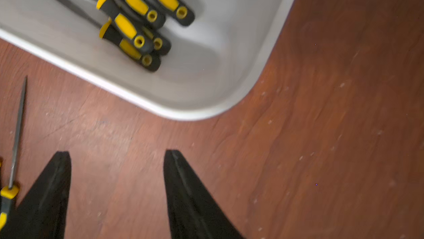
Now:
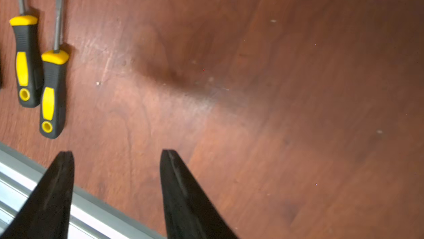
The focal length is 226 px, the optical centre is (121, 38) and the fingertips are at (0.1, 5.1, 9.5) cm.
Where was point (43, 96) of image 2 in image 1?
out of view
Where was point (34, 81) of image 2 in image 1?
out of view
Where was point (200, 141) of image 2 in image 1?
out of view
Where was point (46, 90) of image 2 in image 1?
[1, 215]
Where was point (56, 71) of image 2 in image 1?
[9, 202]
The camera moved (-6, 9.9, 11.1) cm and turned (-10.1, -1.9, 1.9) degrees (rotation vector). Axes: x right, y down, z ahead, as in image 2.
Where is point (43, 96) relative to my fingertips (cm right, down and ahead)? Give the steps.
In image 1: out of view, so can't triangulate
Estimated depth ≈ 15.6 cm
Right of the camera ≈ -5.4 cm
Down from the camera ≈ 3.7 cm
From the fingertips = (right, down, depth) − fingertips = (-5.4, 3.7, 15.6) − (0.1, 5.1, 9.5) = (-5.5, -1.4, 6.1) cm
Is that point where the fingertips would close? no
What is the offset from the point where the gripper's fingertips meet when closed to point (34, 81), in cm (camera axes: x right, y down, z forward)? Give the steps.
In image 1: out of view, so can't triangulate
Estimated depth ≈ 15.7 cm
Right of the camera ≈ -6.0 cm
Down from the camera ≈ 2.8 cm
From the fingertips = (right, down, depth) − fingertips = (-6.0, 2.8, 15.7) − (0.1, 5.1, 9.5) = (-6.1, -2.3, 6.2) cm
Is that point where the fingertips would close? no
